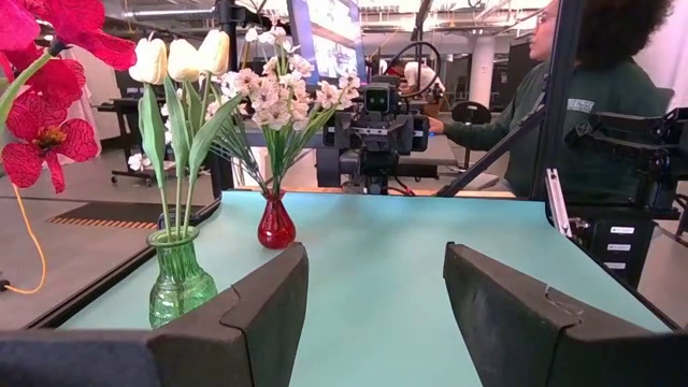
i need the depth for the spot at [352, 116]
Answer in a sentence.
The spot at [352, 116] sits about 25.4 inches away.
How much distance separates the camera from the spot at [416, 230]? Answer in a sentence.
It's 26.8 inches away.
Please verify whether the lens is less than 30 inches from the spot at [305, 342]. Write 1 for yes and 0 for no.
1
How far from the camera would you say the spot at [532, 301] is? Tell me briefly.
Estimated at 2.7 inches.
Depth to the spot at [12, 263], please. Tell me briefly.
Roughly 93.9 inches from the viewpoint.
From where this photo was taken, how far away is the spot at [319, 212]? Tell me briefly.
Roughly 30.6 inches.
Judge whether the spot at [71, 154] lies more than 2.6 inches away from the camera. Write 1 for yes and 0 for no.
1
